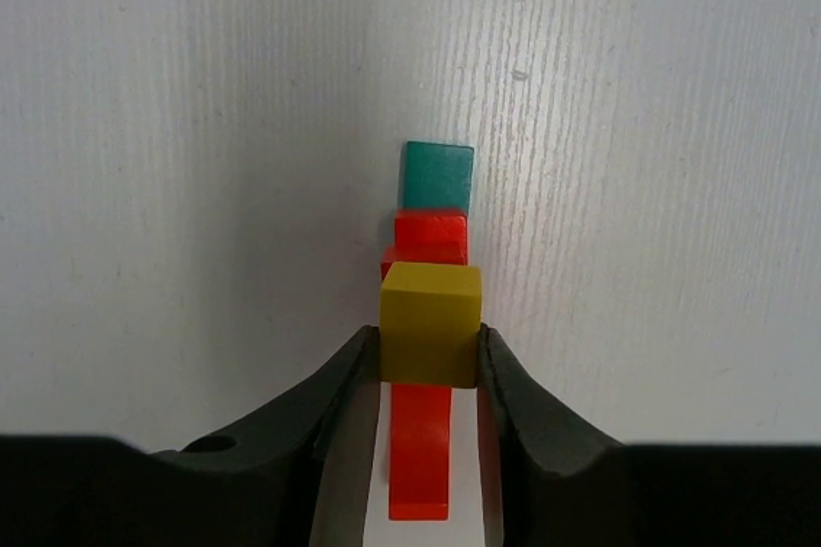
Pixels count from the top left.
Operator: First claim: the yellow cube at pixel (x=430, y=301) is nearer the camera than the teal bar. Second claim: the teal bar is nearer the camera than the yellow cube at pixel (x=430, y=301). Which is true, the first claim or the second claim?
Robot: The first claim.
Operator: If a background remover erased everything farther away than the nearer of the teal bar and the yellow cube at pixel (x=430, y=301), would the teal bar be erased?
Robot: Yes.
